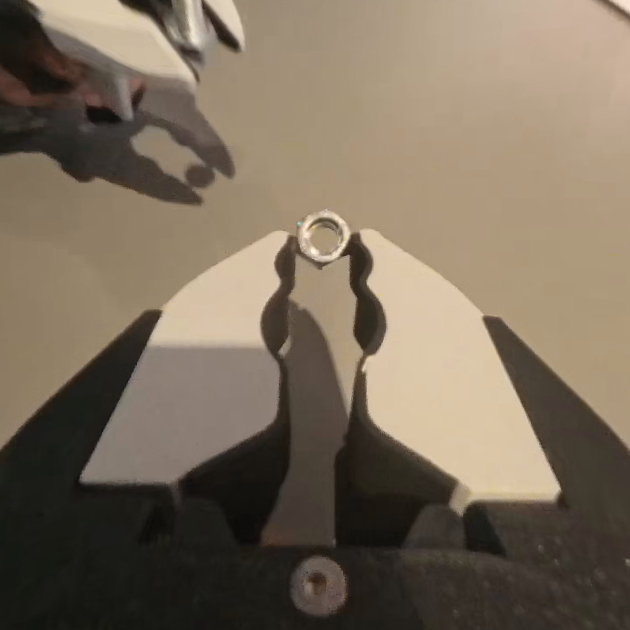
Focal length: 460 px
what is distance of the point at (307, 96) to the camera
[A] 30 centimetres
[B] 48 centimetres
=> A
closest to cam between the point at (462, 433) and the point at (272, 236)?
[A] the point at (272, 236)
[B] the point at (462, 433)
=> B
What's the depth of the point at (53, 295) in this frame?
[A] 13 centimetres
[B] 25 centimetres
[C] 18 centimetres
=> B
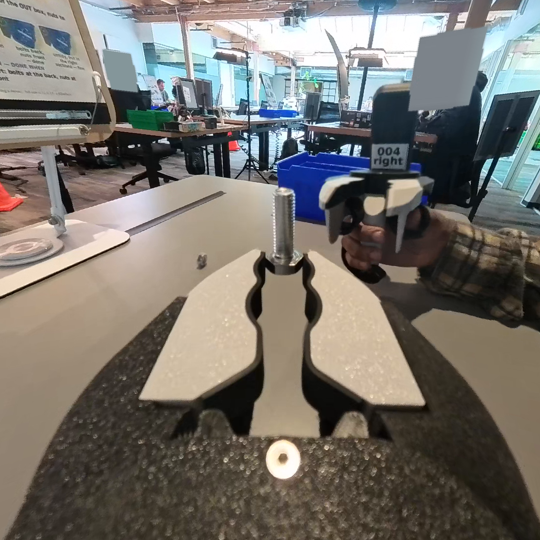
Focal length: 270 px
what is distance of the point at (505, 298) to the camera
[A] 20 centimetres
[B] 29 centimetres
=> B
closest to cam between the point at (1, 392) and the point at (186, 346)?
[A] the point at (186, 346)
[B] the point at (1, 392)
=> A
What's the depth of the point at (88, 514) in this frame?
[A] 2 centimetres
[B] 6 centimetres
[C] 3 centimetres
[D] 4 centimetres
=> D
